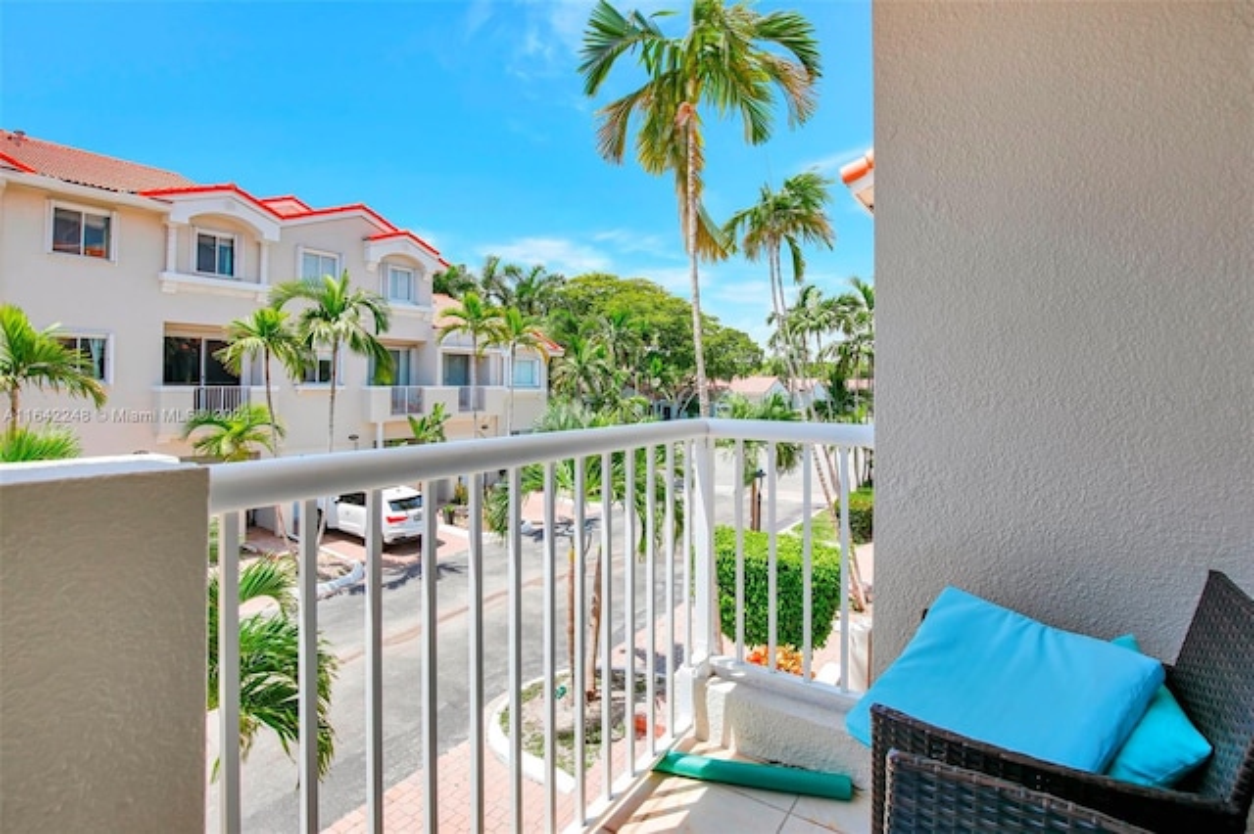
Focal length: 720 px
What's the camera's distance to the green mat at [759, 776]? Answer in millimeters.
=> 1829 mm
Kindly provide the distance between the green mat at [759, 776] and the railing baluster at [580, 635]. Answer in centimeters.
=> 66.8 cm
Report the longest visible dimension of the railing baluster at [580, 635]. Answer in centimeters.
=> 82.2 cm
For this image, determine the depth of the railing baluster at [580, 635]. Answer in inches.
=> 61.8 in
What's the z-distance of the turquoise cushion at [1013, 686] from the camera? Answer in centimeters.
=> 126.6 cm
